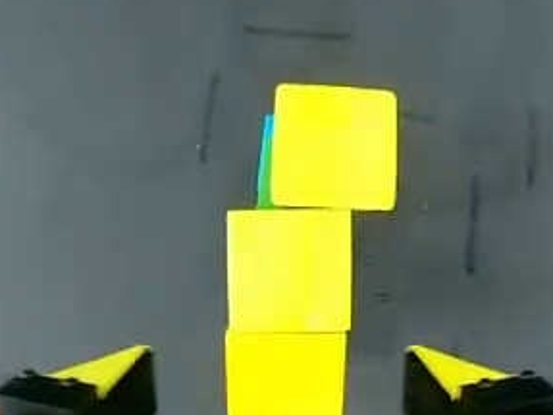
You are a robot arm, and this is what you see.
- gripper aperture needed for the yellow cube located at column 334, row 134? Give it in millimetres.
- 30 mm.
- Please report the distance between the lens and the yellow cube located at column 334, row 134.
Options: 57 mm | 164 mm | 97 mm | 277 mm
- 97 mm
